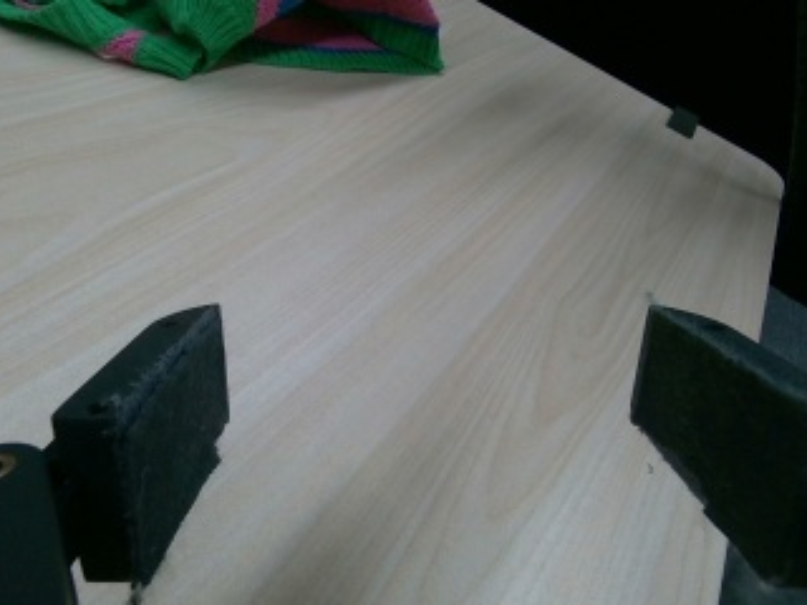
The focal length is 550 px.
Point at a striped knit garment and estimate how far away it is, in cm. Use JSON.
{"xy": [170, 36], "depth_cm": 25.8}
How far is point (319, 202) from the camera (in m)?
0.230
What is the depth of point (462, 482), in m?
0.164
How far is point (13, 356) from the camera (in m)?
0.149
